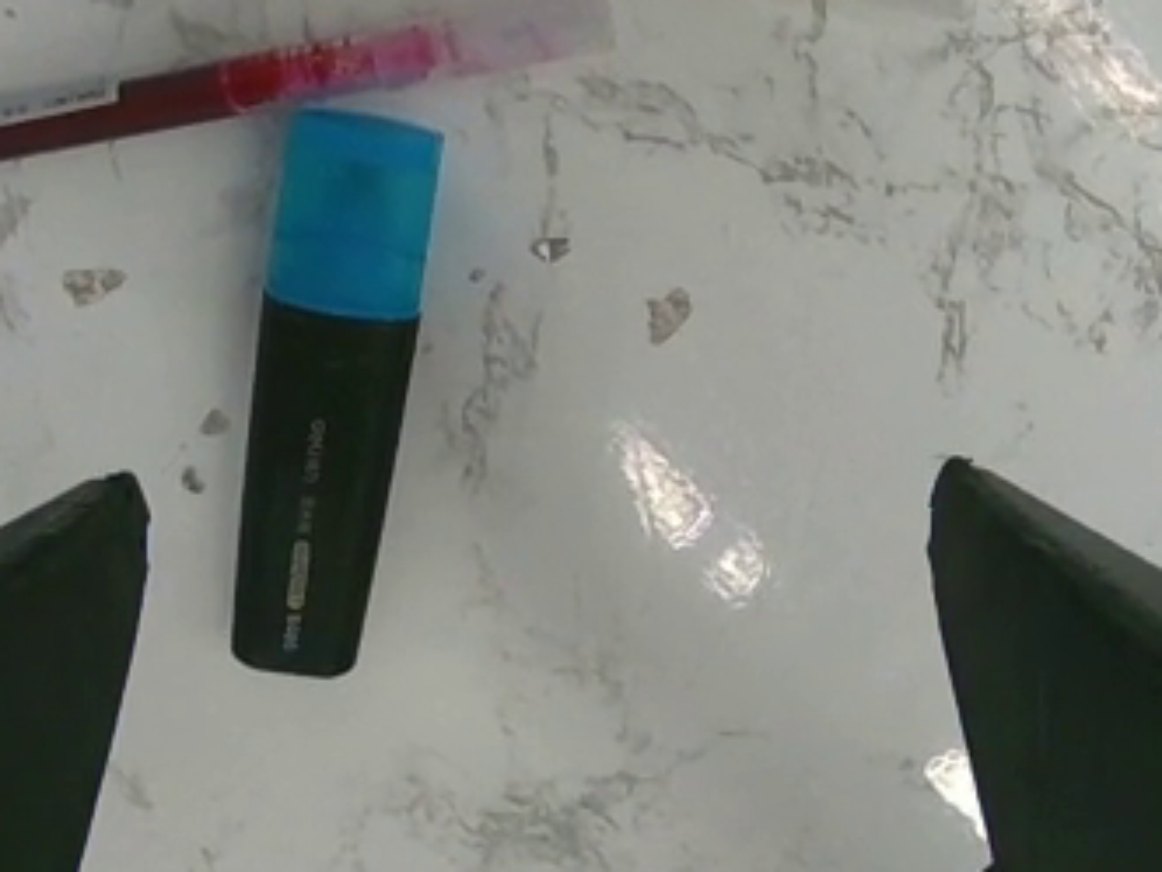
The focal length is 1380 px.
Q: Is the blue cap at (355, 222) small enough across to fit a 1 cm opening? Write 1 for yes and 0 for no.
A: 0
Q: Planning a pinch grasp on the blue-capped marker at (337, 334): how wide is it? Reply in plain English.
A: The blue-capped marker at (337, 334) is approximately 2.6 cm in width.
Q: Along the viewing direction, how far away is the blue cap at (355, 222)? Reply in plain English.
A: Seen from the camera, the blue cap at (355, 222) lies at a depth of 23.1 cm.
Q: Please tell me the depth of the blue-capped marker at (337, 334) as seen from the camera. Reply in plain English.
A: The camera is separated from the blue-capped marker at (337, 334) by 23.4 cm.
